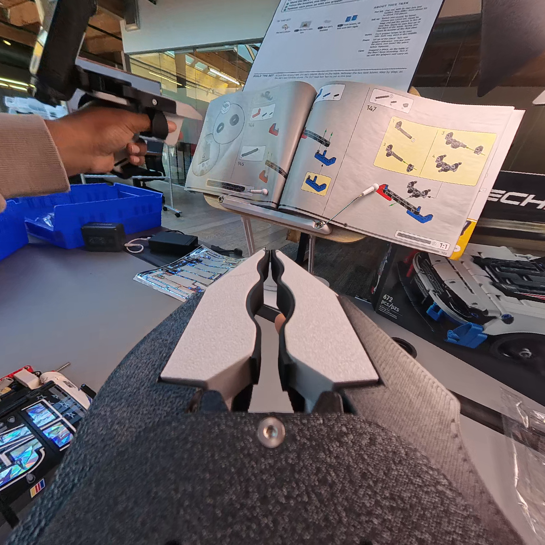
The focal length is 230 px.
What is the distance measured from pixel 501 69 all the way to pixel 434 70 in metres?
3.778

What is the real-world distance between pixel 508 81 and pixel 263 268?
4018 mm

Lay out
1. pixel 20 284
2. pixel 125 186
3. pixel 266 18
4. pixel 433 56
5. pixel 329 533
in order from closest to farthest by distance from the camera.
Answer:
pixel 329 533
pixel 20 284
pixel 125 186
pixel 433 56
pixel 266 18

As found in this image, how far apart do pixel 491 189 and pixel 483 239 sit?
6.1cm

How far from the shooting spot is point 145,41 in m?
4.406

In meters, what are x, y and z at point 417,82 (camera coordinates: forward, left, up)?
(2.803, -1.780, 2.333)

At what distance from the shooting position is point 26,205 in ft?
1.885

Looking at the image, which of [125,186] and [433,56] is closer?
[125,186]

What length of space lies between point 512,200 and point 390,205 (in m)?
0.128

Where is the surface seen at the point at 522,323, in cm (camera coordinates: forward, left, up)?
(28.6, -31.3, -6.3)

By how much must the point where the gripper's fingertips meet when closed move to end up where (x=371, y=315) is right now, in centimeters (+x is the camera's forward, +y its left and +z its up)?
(27.7, -18.5, -9.5)

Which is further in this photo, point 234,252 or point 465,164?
point 234,252

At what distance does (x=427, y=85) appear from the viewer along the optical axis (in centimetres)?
282.7

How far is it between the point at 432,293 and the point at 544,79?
3.842 m

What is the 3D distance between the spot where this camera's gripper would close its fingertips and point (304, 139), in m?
0.269

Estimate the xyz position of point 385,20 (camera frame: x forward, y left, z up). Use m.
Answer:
(0.344, -0.170, 0.380)

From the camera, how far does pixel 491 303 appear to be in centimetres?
30.4

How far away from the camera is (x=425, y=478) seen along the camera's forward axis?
4.3cm

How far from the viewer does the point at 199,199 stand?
4297 millimetres

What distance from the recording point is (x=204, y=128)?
47.0cm

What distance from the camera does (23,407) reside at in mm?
162

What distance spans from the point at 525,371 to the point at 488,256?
157 millimetres

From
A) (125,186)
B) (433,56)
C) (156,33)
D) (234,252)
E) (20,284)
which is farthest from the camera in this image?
(156,33)

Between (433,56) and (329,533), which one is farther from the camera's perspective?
(433,56)

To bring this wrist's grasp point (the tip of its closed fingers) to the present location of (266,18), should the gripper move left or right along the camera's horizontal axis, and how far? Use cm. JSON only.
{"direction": "left", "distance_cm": 8.3}

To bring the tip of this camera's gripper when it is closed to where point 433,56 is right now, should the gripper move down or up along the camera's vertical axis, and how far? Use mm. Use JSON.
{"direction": "up", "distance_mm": 2612}

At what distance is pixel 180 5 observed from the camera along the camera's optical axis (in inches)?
150.52
